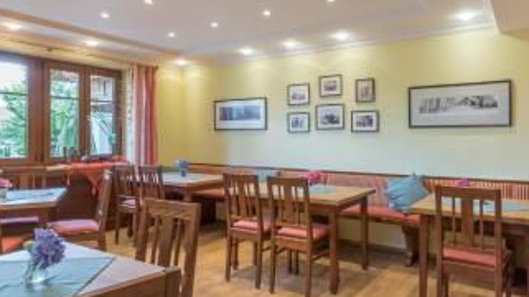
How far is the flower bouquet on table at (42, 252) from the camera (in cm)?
140.7
